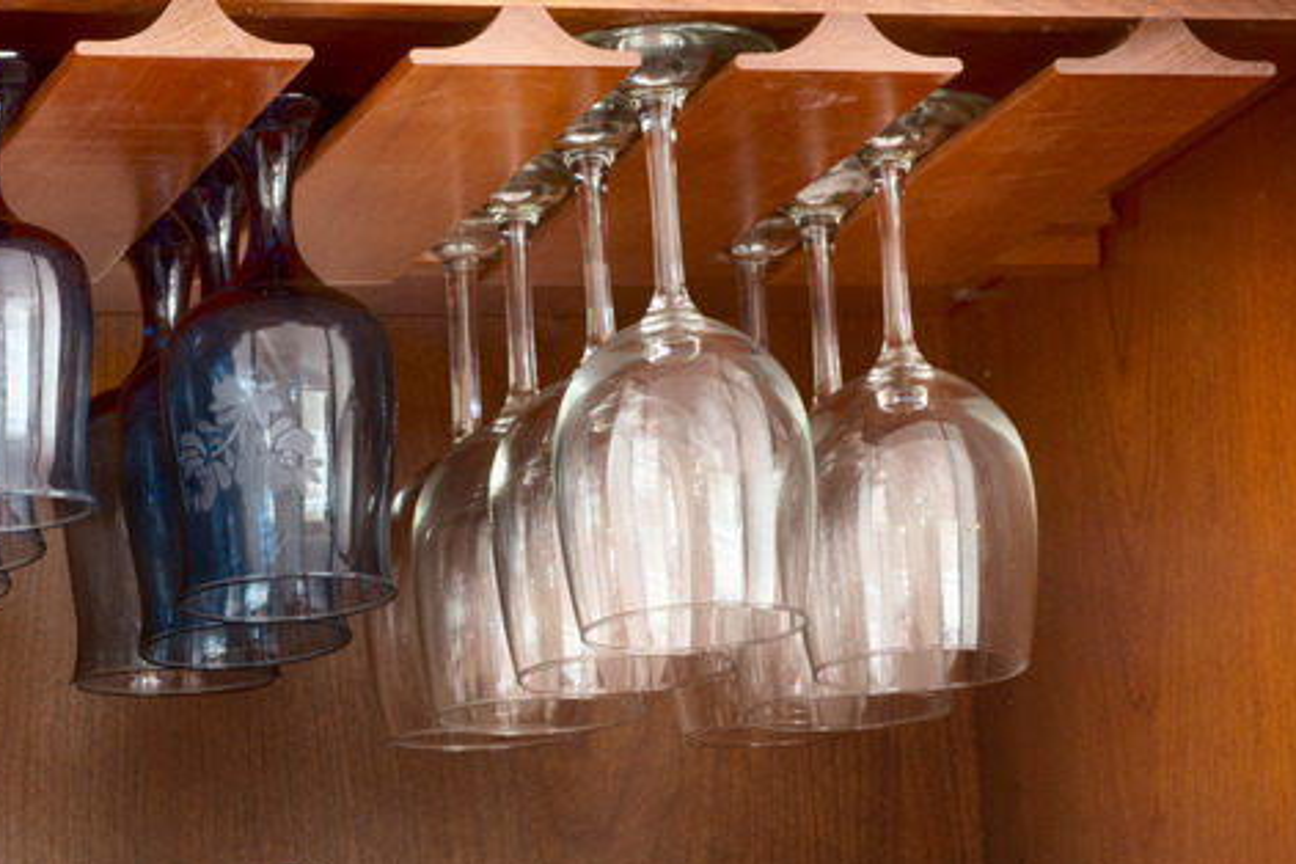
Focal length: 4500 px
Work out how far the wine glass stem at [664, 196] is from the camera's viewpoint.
Depth: 1.42 metres.
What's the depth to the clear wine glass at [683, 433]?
Depth: 1.35 metres.
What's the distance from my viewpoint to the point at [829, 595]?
Approximately 1.43 metres.
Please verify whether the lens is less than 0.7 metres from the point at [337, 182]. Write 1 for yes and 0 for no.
0
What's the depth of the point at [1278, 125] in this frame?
Around 1.55 metres.
